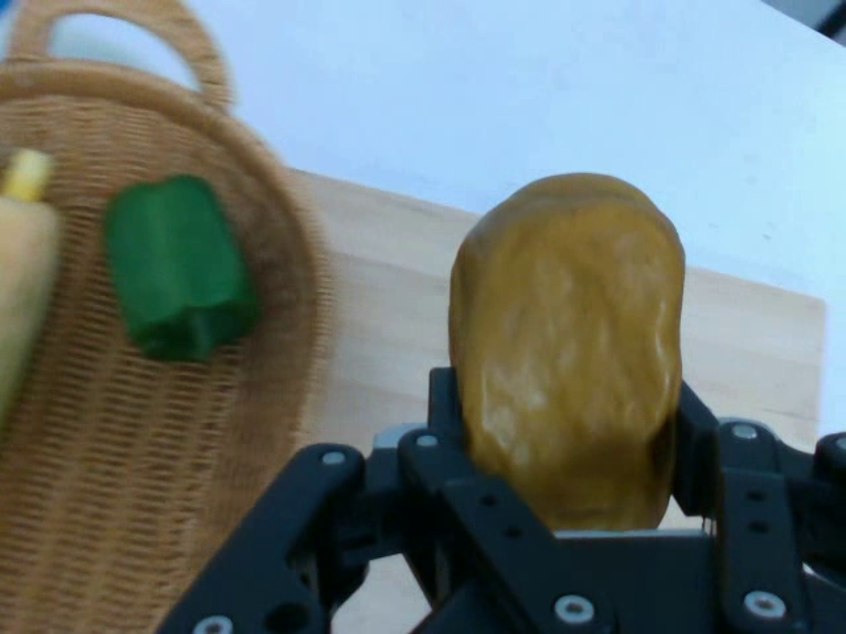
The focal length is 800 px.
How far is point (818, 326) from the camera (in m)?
0.48
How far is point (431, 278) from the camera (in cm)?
45.6
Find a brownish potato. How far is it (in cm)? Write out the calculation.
Location: (569, 283)
Endpoints: (451, 348), (680, 354)
Size in pixels = √((680 − 451)² + (354 − 348)²) = 229 px
Physical size ≈ 4.7 cm
Depth = focal length × physical size / size in pixels = 800 × 4.7 / 229 = 16.4 cm
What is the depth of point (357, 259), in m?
0.45
